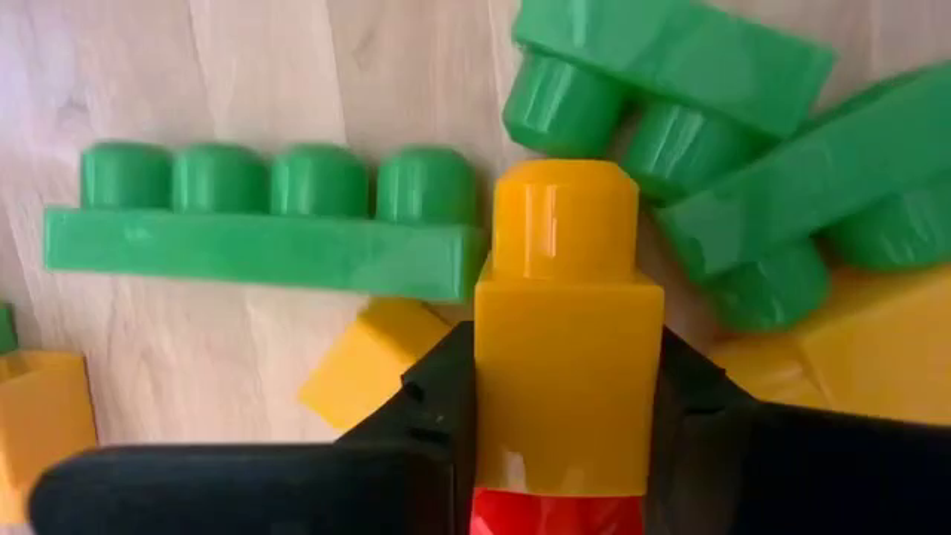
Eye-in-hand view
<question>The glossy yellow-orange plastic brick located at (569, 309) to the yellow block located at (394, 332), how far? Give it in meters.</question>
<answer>The segment joining the glossy yellow-orange plastic brick located at (569, 309) and the yellow block located at (394, 332) has a length of 0.060 m.</answer>
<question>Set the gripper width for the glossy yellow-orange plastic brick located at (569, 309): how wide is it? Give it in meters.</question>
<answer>The real width of the glossy yellow-orange plastic brick located at (569, 309) is roughly 0.030 m.</answer>
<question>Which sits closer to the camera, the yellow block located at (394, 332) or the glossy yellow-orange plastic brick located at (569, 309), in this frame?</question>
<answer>Of the yellow block located at (394, 332) and the glossy yellow-orange plastic brick located at (569, 309), the shallower in depth is the glossy yellow-orange plastic brick.</answer>
